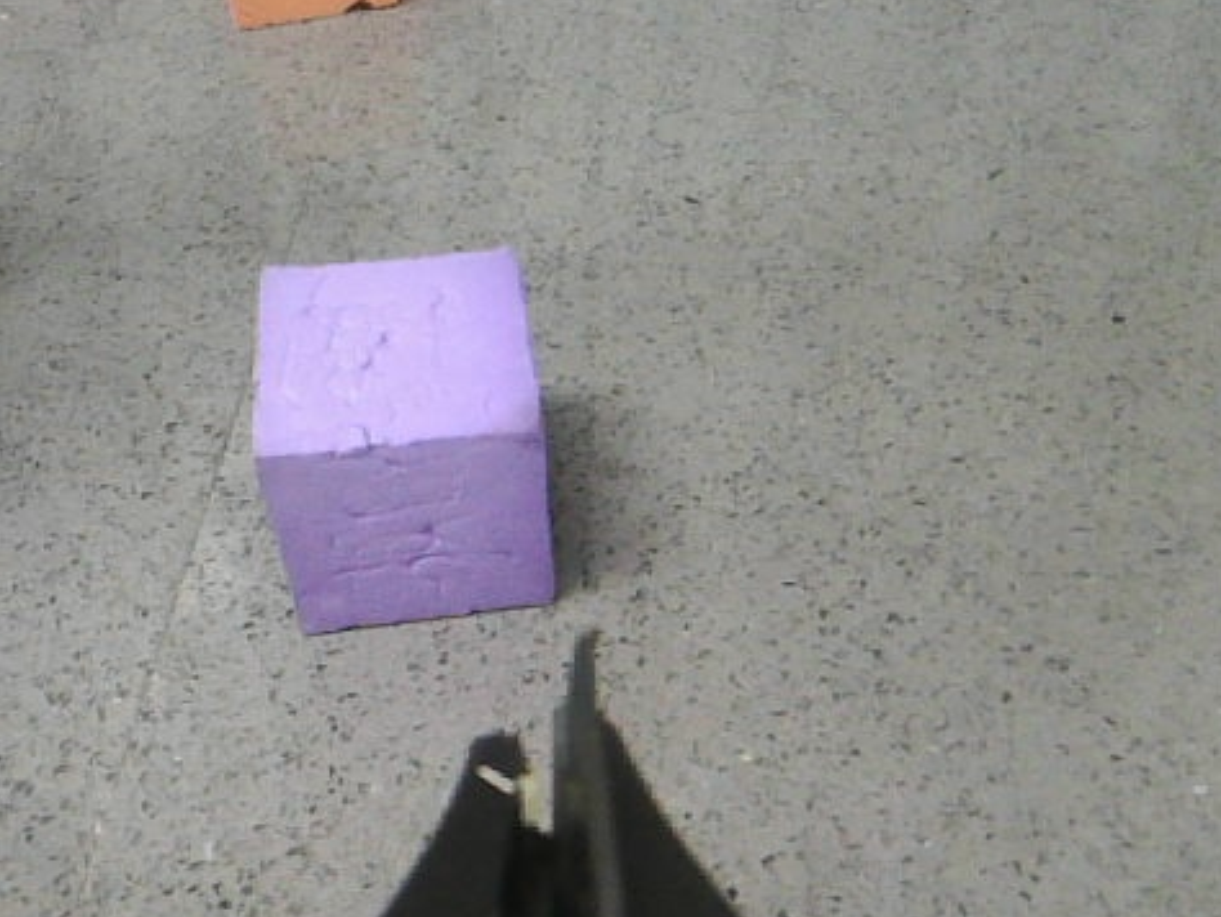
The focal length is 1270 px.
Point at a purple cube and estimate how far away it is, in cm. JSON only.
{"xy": [397, 431], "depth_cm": 25.2}
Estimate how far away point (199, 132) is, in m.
0.437
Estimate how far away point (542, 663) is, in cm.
28.3
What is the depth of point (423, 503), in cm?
26.3
